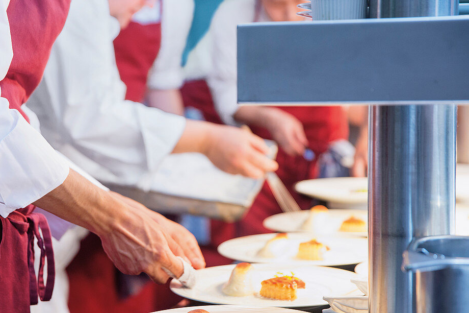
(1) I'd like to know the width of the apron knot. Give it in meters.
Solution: 0.04 meters
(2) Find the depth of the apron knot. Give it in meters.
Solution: 1.43 meters
